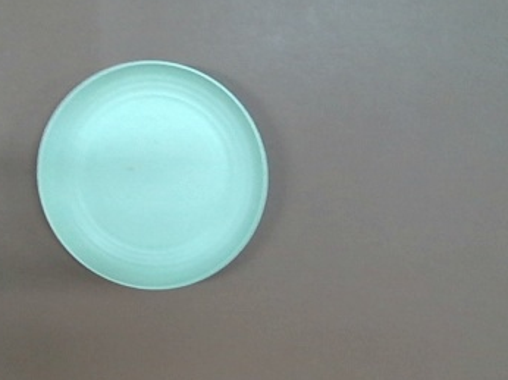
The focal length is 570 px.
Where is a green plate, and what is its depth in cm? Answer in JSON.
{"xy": [153, 176], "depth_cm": 57.4}
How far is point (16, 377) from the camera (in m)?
0.655
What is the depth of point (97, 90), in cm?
54.0
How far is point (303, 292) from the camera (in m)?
0.616
